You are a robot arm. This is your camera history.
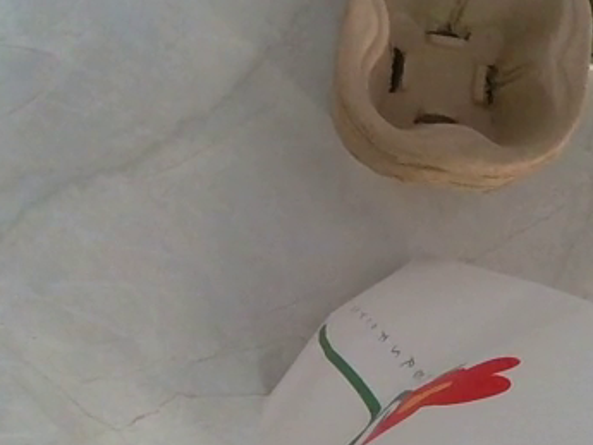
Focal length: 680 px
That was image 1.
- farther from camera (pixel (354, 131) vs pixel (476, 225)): pixel (476, 225)
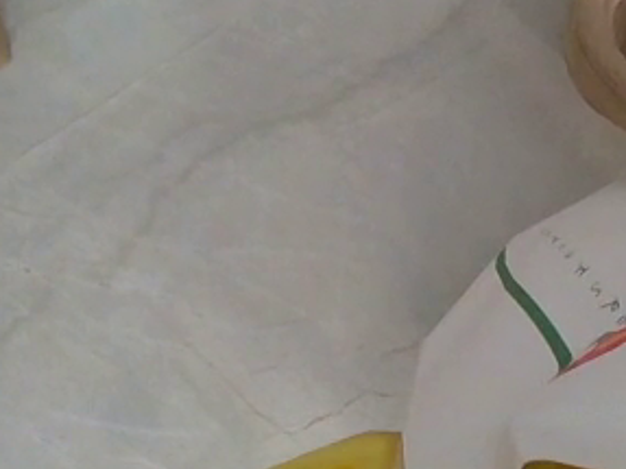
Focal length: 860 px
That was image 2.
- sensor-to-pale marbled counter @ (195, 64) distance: 15 in
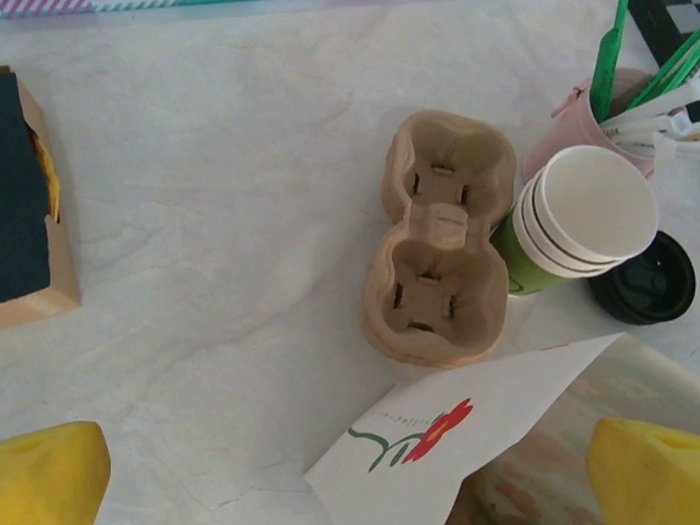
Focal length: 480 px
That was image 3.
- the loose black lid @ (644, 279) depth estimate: 18 in
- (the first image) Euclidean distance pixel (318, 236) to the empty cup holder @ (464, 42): 5 in
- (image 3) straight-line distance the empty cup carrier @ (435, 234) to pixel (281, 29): 12 in
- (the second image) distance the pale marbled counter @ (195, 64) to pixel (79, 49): 2 in
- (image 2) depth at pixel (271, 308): 14 in
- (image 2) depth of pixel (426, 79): 14 in
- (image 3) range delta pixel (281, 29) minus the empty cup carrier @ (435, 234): 6 in
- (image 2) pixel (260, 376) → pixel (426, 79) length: 6 in
